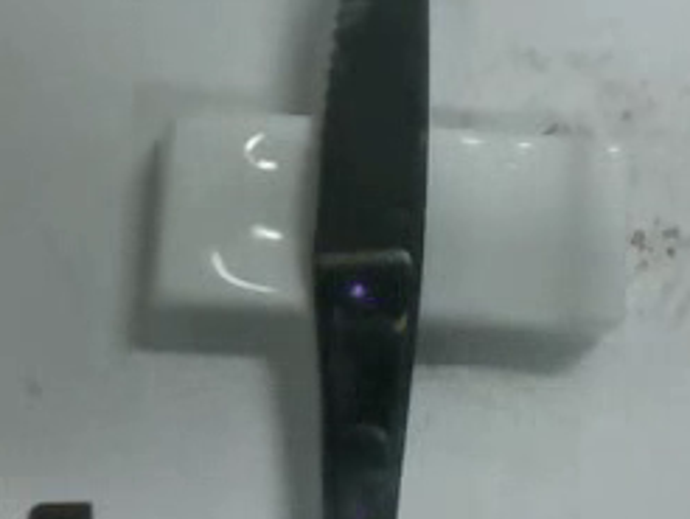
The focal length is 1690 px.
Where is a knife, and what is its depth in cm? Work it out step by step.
Location: (374, 119)
Opposite edges: (315, 295), (416, 300)
Size in pixels = sqrt((416 - 315)^2 + (300 - 295)^2) = 101 px
Real size ≈ 1.5 cm
Depth = focal length * real size / size in pixels = 1690 * 1.5 / 101 = 25.1 cm
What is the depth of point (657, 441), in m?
0.262
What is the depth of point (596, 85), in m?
0.270
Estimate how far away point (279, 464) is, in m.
0.262
